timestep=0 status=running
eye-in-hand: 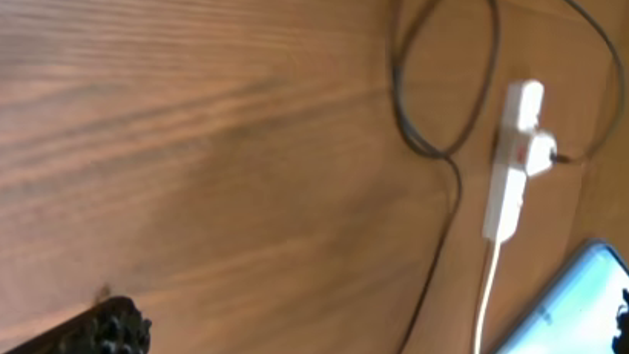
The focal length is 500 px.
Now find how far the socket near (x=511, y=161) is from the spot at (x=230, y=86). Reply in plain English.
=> Somewhere around 385 millimeters.
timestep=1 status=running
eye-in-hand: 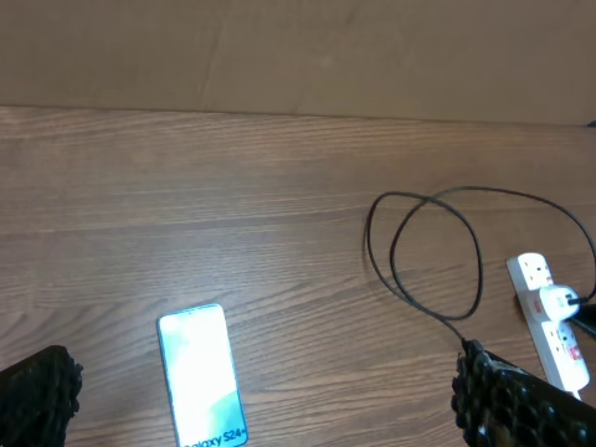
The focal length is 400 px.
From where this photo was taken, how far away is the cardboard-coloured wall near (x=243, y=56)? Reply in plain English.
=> Around 484 millimeters.
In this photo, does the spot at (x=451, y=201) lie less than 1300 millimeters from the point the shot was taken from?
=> yes
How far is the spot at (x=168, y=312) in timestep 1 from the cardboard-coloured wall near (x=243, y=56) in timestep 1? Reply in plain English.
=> The distance is about 318 millimeters.
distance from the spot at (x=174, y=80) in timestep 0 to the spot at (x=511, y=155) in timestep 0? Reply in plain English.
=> Roughly 420 millimeters in a straight line.
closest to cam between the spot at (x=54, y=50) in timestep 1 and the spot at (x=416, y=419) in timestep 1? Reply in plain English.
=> the spot at (x=54, y=50) in timestep 1
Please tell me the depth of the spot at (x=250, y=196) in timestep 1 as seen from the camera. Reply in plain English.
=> Maybe 550 millimeters.
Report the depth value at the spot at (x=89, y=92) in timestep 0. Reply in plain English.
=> It's about 260 millimeters away.
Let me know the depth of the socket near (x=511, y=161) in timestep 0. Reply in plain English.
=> Around 569 millimeters.
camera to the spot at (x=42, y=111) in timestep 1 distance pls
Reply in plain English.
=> Roughly 482 millimeters from the viewpoint.
